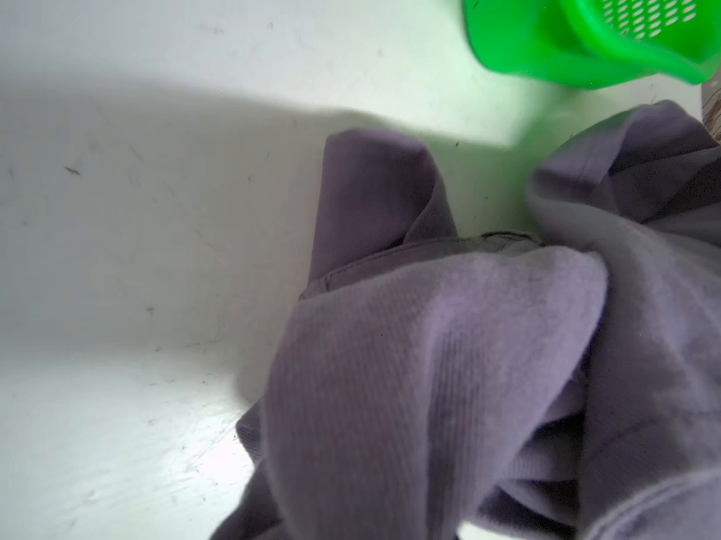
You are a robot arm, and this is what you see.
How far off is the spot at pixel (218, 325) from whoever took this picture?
about 167 millimetres

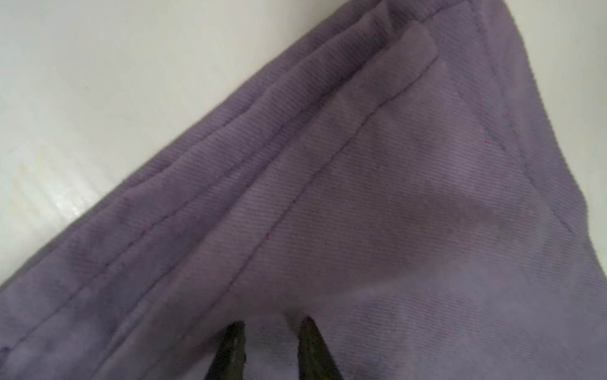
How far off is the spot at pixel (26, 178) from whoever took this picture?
about 69 millimetres

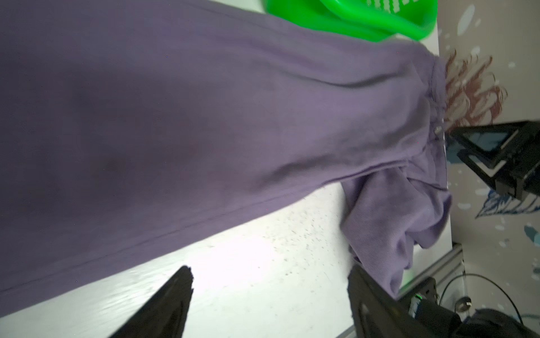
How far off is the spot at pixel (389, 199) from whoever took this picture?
about 263 millimetres

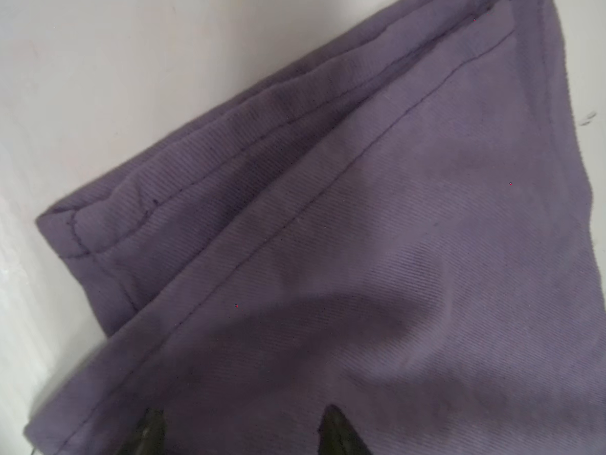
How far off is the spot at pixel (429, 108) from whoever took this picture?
about 145 millimetres

